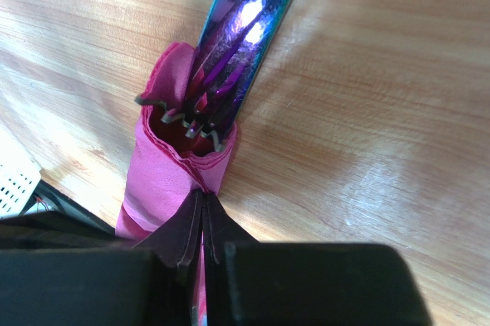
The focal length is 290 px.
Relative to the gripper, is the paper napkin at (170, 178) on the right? No.
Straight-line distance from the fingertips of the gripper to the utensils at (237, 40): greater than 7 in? No.
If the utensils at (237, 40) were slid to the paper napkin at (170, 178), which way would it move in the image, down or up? down
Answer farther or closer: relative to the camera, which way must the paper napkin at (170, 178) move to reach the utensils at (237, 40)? closer
